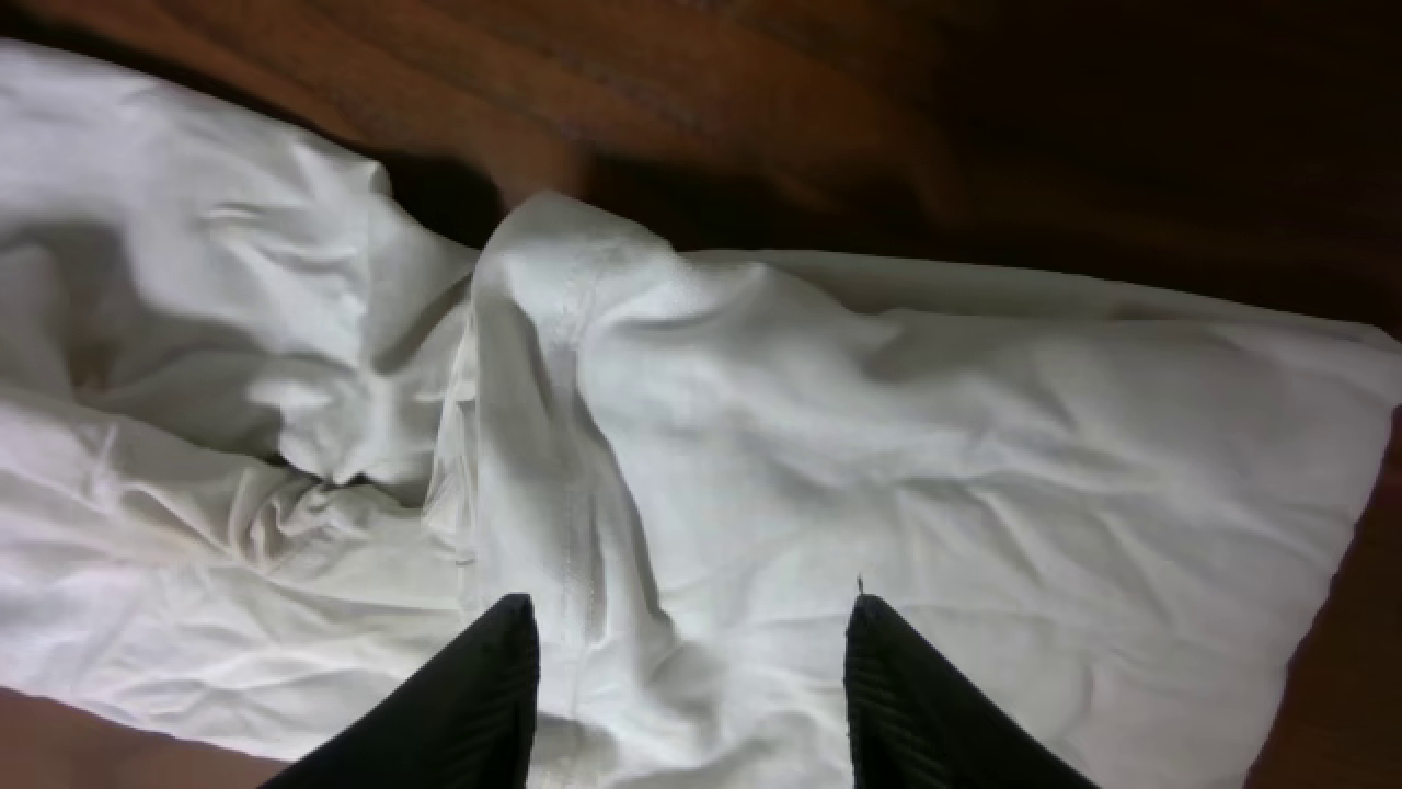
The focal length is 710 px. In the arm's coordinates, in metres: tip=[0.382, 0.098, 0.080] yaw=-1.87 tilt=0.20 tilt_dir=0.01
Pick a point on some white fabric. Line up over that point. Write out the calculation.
White fabric: at (748, 426)
Spot straight below the gripper: (717, 441)
Error right in the image ≈ 0.007 m
Error up in the image ≈ 0.011 m
Image right, in the arm's axes = (cos(yaw), sin(yaw)) = (cos(-1.87), sin(-1.87)) = (-0.295, -0.956)
Image up, in the arm's axes = (-sin(yaw), cos(yaw)) = (0.956, -0.295)
Move = error right × image right + error up × image up = 0.007 × (-0.295, -0.956) + 0.011 × (0.956, -0.295) = (0.008, -0.010) m
Target = tip + move = (0.382, 0.098) + (0.008, -0.010) = (0.390, 0.088) m
Distance to move = √(0.008² + (-0.010)²) = 0.013 m
Already lined up (within 0.02 m)? 0.013 < 0.02, so yes
